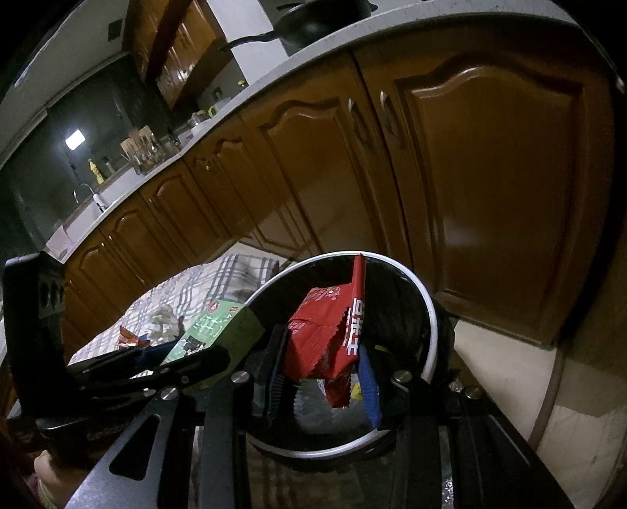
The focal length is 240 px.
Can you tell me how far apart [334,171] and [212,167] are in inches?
31.51

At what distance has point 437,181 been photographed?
0.40m

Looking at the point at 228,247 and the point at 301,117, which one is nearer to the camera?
the point at 301,117

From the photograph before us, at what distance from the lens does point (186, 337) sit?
0.17 meters

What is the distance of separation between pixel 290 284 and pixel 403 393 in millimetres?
210

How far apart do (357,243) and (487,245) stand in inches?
15.44

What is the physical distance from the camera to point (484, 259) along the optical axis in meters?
0.44

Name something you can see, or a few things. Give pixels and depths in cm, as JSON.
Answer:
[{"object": "crinkled glossy red wrapper", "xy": [328, 332], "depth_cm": 11.6}]

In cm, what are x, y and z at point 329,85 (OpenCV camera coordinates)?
(2.2, -36.5, 38.2)

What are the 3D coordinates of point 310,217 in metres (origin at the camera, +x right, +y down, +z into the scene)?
(-0.029, -0.168, 0.808)

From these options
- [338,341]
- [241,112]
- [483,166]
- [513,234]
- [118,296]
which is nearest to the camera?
[338,341]

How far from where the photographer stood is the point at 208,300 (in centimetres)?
32.1

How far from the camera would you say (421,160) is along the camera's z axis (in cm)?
39.3

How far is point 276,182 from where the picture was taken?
0.78 metres

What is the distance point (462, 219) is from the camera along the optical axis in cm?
41.7

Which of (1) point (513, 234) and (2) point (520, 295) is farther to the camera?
(2) point (520, 295)

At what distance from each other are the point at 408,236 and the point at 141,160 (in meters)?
1.89

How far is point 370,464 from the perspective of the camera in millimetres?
140
